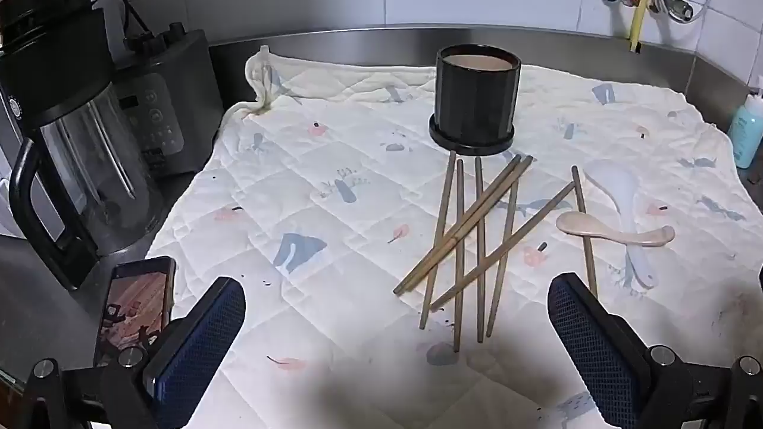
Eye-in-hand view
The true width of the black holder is 9.6 cm.
